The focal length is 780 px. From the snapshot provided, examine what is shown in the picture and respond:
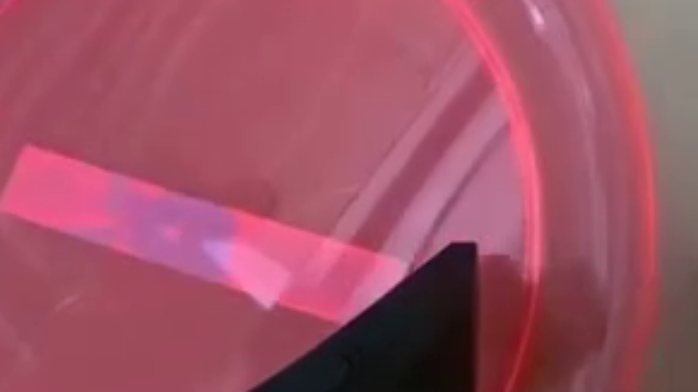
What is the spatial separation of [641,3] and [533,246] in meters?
0.042

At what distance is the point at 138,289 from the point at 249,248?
0.021 m

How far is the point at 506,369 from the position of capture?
11.6cm

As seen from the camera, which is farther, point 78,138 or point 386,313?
point 78,138

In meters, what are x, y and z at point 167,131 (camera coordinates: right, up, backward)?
(-0.031, 0.012, -0.145)

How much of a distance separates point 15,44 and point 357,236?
0.258ft

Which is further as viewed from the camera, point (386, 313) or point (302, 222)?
point (302, 222)

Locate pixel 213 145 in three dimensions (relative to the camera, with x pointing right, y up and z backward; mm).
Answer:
(-22, 9, -141)

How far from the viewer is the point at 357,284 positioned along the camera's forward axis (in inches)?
5.01

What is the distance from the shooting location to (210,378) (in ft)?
0.442

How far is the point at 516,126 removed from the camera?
12.1 cm

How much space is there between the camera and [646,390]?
0.353 feet

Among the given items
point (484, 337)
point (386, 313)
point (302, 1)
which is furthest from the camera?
point (302, 1)

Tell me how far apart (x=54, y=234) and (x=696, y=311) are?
11.0cm

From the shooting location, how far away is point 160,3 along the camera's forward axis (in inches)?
5.90

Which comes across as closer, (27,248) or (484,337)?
(484,337)

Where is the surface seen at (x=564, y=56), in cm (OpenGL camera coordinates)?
(3.4, 2.2, -11.9)

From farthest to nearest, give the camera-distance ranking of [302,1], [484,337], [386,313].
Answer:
[302,1] → [484,337] → [386,313]

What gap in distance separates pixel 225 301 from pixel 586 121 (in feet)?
0.215

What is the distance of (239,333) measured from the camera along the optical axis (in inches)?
5.27

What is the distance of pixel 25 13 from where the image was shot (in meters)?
0.160

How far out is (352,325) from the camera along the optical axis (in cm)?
8.0

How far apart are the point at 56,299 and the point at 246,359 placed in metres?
0.037
